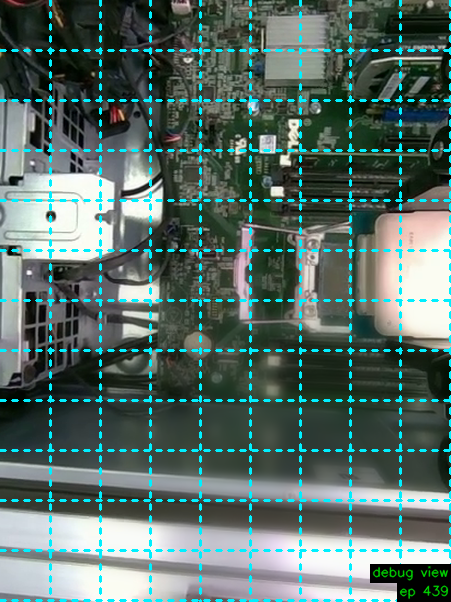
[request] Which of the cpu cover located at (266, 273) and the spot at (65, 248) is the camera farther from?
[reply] The cpu cover located at (266, 273).
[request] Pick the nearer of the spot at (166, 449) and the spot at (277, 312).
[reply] The spot at (166, 449).
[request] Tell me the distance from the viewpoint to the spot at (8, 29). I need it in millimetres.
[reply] Approx. 235 mm.
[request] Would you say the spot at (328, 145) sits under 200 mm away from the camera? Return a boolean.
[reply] False
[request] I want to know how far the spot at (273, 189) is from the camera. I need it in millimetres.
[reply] Approx. 292 mm.
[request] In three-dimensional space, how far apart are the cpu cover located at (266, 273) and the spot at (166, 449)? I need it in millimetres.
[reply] Approx. 147 mm.
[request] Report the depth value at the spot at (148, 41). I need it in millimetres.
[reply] Approx. 299 mm.
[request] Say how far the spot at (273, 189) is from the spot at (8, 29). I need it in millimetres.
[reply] Approx. 180 mm.
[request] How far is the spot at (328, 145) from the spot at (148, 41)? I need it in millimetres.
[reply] Approx. 145 mm.
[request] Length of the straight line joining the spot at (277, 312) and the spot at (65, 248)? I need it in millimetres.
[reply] Approx. 152 mm.
